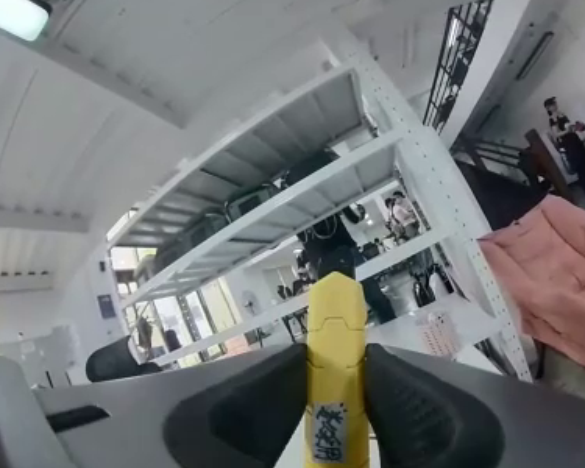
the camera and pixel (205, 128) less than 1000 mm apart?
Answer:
No.
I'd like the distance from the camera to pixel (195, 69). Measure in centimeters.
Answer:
~178.7 cm.
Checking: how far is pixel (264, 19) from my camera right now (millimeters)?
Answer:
~1562 mm.
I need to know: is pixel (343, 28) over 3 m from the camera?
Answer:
No.
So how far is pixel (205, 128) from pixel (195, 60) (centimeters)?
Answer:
~61.5 cm.
